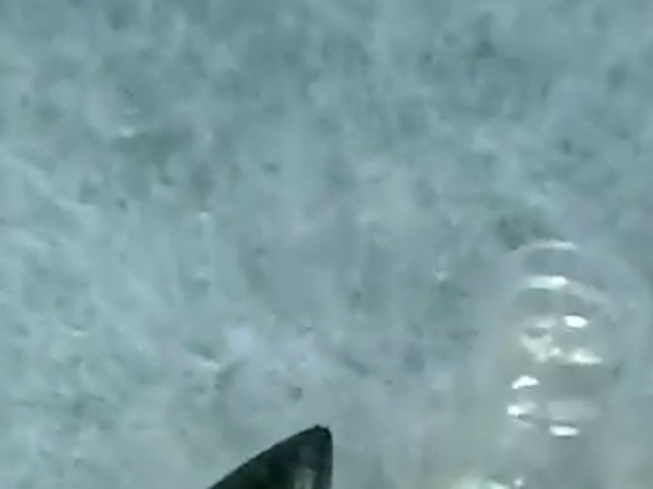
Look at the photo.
How far from the surface at (316, 378) is the surface at (605, 316) (centimeters)?

5 cm

What depth does the camera see the surface at (605, 316) at (centimeters)?

12 cm

the surface at (424, 151) vs the surface at (172, 362), which is further away

the surface at (172, 362)

